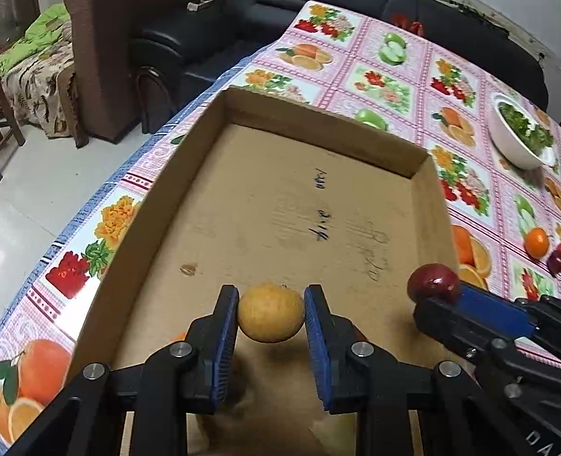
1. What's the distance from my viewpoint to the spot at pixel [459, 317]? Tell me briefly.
0.107 metres or so.
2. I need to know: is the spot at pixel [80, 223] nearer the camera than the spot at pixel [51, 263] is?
No
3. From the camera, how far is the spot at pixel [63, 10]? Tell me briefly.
Roughly 1.208 metres from the viewpoint.
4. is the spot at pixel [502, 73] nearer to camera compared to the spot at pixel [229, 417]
No
